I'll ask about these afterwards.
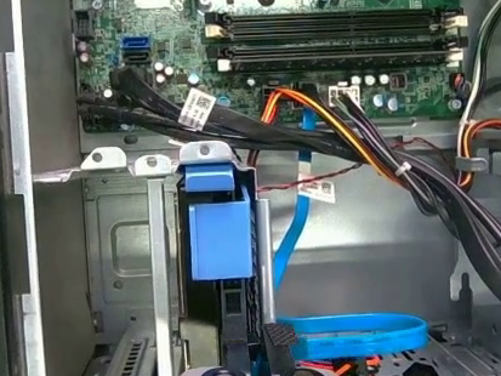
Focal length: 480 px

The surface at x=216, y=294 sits 0.17 metres from the camera.
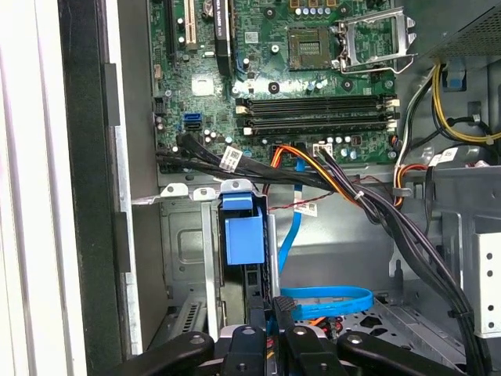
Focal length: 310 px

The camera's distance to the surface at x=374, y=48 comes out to 0.31 metres.
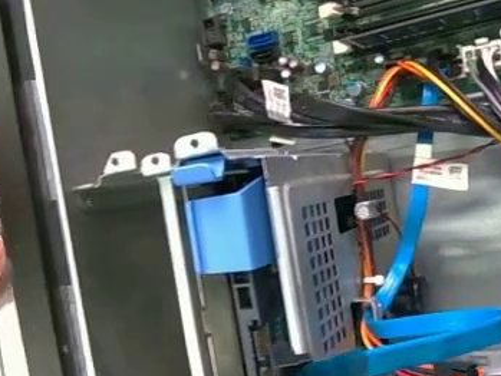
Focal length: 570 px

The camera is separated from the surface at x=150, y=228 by 0.29 metres.
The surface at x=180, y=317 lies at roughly 0.30 metres from the camera.
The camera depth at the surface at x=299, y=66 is 0.32 metres.
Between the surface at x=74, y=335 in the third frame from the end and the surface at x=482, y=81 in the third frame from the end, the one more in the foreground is the surface at x=74, y=335 in the third frame from the end.
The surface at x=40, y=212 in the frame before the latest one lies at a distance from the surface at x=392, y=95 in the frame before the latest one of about 0.38 metres.
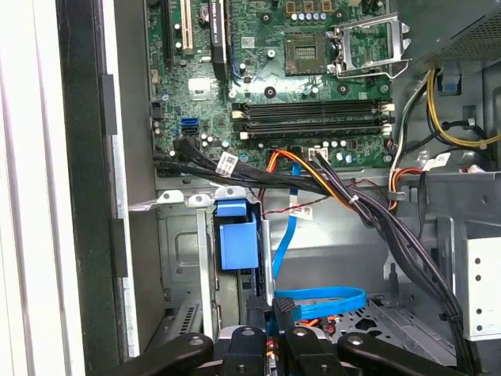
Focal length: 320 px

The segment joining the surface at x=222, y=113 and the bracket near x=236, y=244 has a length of 0.18 metres.
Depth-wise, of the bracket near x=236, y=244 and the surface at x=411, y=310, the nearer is the bracket near x=236, y=244.
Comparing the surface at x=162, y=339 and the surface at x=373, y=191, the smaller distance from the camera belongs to the surface at x=162, y=339.
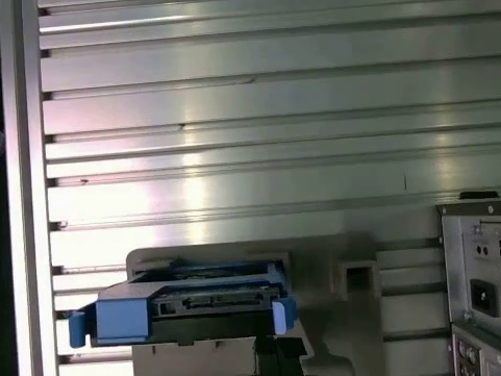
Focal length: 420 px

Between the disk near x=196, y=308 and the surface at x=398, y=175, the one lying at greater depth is the surface at x=398, y=175.
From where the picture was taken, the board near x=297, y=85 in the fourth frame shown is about 0.32 metres away.
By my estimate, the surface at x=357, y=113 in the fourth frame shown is 0.32 metres from the camera.
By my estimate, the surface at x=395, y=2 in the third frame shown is 0.29 metres from the camera.
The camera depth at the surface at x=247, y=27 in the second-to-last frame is 0.32 metres.
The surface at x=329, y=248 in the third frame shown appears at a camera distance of 0.23 metres.
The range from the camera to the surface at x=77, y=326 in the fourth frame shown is 0.16 metres.
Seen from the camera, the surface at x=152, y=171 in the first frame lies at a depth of 0.16 metres.
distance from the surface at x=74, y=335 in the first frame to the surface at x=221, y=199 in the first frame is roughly 0.15 metres
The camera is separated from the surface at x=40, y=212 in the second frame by 0.33 metres.
